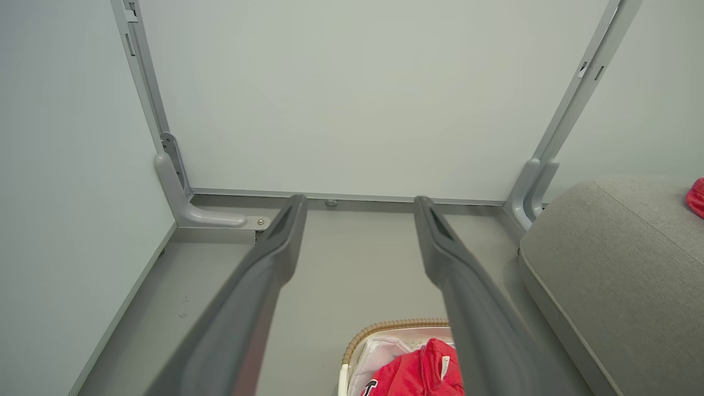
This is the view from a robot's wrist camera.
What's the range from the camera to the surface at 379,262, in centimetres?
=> The range from the camera to the surface at 379,262 is 67.7 centimetres.
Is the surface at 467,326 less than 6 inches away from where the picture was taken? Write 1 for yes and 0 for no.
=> 1
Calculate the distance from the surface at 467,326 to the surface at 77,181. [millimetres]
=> The distance from the surface at 467,326 to the surface at 77,181 is 475 millimetres.
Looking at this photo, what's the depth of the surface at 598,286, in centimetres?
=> The camera sees the surface at 598,286 at a depth of 42.1 centimetres.
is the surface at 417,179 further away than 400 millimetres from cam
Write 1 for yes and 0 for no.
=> 1
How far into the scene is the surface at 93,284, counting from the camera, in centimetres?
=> The surface at 93,284 sits 36.9 centimetres from the camera.
